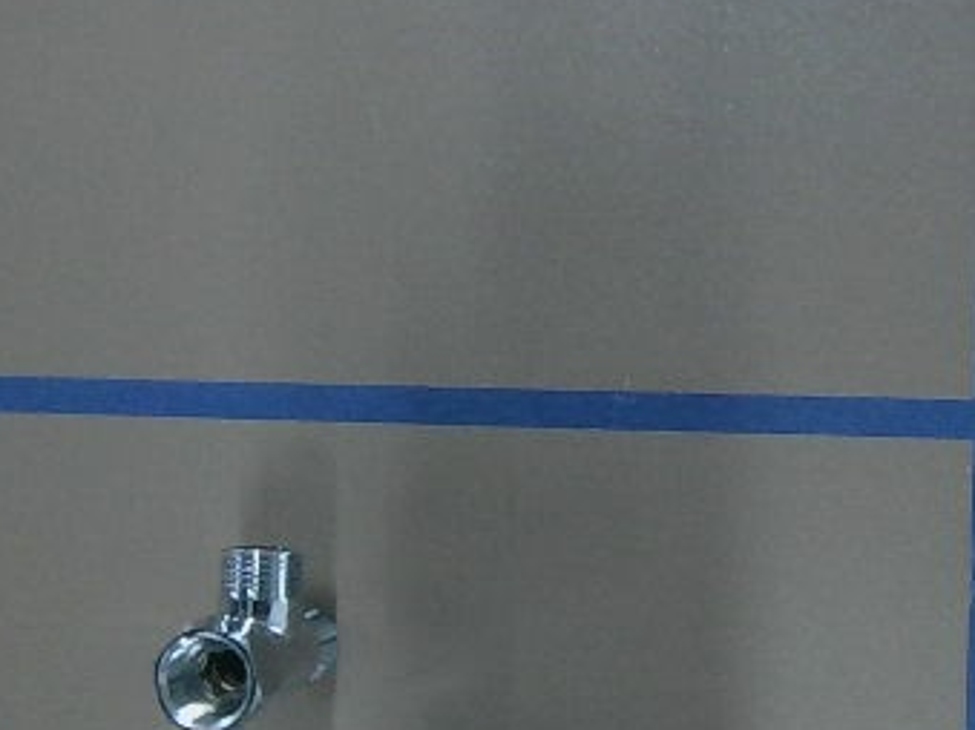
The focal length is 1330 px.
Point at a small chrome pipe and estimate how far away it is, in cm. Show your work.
Pixel: (266, 648)
Opposite edges: (157, 683), (296, 602)
Size in pixels = sqrt((296 - 157)^2 + (683 - 602)^2) = 161 px
Actual size ≈ 3.9 cm
Distance = focal length * actual size / size in pixels = 1330 * 3.9 / 161 = 32.2 cm
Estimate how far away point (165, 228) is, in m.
0.363
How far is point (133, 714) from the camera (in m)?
0.362
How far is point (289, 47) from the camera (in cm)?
36.0
